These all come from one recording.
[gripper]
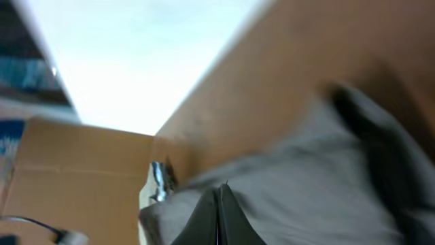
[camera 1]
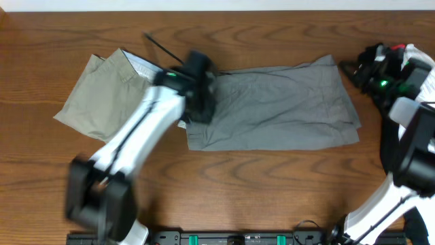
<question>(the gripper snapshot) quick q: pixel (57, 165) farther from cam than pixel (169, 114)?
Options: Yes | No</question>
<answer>Yes</answer>
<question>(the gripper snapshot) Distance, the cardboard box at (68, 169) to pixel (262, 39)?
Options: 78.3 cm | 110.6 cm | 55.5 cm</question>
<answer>110.6 cm</answer>
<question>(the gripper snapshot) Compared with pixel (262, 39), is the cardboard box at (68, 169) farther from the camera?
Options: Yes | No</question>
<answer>Yes</answer>
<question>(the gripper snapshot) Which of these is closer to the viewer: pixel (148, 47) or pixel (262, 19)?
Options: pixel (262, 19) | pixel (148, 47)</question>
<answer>pixel (262, 19)</answer>
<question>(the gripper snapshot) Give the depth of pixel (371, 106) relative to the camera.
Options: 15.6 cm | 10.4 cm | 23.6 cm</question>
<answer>15.6 cm</answer>
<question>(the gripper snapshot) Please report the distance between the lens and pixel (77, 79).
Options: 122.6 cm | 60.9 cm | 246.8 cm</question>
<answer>60.9 cm</answer>
